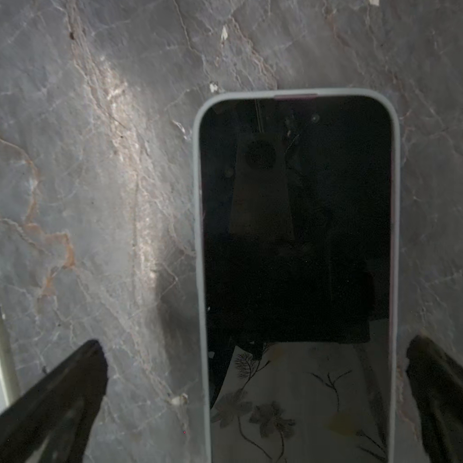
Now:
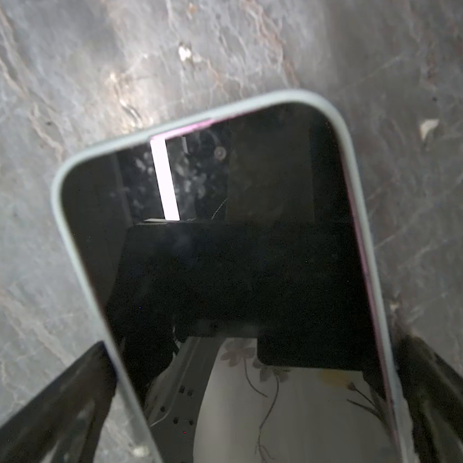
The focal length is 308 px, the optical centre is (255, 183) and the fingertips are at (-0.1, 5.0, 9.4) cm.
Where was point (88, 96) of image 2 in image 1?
[149, 118]
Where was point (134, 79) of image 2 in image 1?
[180, 105]
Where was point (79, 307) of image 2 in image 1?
[134, 272]
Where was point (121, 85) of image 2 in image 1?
[171, 109]
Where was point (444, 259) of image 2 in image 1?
[400, 221]
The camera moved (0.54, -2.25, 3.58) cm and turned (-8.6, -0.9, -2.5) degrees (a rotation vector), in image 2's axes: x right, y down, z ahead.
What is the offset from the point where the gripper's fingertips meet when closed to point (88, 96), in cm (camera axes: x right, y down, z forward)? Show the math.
Match in image 1: (149, 118)
Lens distortion: small
Corrected for the turn = (149, 118) rotated by (8.6, 0.9, 2.5) degrees = (154, 63)
Shift in x = 154 - 88 = 66 px
Pixels from centre = 154 - 255 = -101 px
Depth = (focal length * move right - pixels from centre * move ahead) / shift = (308 * 0.54 - (-101) * 3.58) / 66 = (166.32 - (-361.58)) / 66 = 527.9 / 66 = 8.0 cm
Right of the camera: about -4.4 cm
Down from the camera: about -2.1 cm
Offset = (right, down, depth) - fingertips = (-4.4, -2.1, 8.0) - (-0.1, 5.0, 9.4) = (-4.3, -7.1, -1.4) cm
Would the fingertips close on that exact spot? no
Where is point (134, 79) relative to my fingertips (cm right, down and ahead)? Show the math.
Match in image 1: (180, 105)
Lens distortion: small
Corrected for the turn = (180, 105) rotated by (8.6, 0.9, 2.5) degrees = (186, 51)
Shift in x = 186 - 134 = 52 px
Pixels from centre = 186 - 255 = -69 px
Depth = (focal length * move right - pixels from centre * move ahead) / shift = (308 * 0.54 - (-69) * 3.58) / 52 = (166.32 - (-247.02)) / 52 = 413.34 / 52 = 7.9 cm
Right of the camera: about -3.1 cm
Down from the camera: about -2.5 cm
Offset = (right, down, depth) - fingertips = (-3.1, -2.5, 7.9) - (-0.1, 5.0, 9.4) = (-3.0, -7.5, -1.5) cm
Would the fingertips close on that exact spot? no
